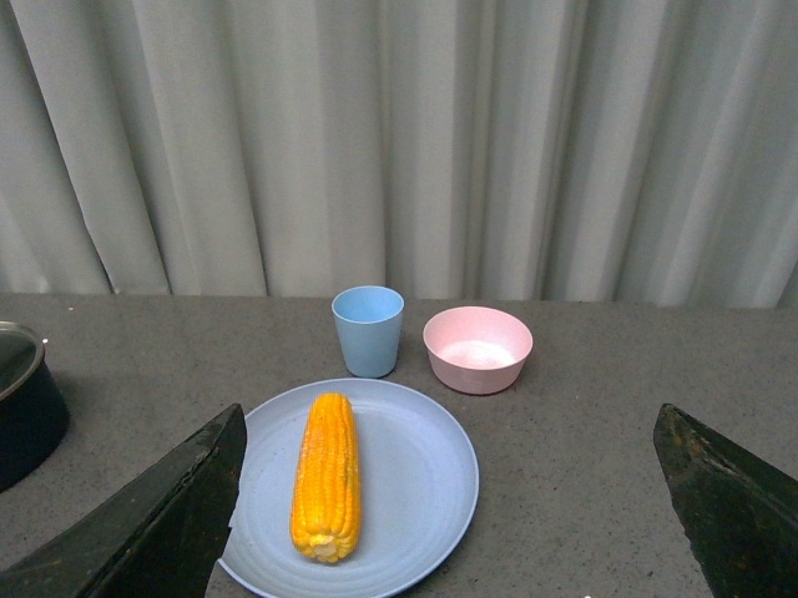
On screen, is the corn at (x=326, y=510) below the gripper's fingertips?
Yes.

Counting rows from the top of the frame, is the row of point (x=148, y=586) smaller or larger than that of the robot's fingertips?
The row number is larger for point (x=148, y=586).

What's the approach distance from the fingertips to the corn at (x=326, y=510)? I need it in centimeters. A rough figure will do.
For the fingertips to be even with the corn at (x=326, y=510), the arm must advance 15 cm.

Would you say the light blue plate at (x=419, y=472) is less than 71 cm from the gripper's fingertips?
Yes

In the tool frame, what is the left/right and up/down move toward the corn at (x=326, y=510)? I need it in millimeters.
Aligning the claw with the corn at (x=326, y=510) in the gripper's own frame takes 60 mm to the left and 230 mm down.

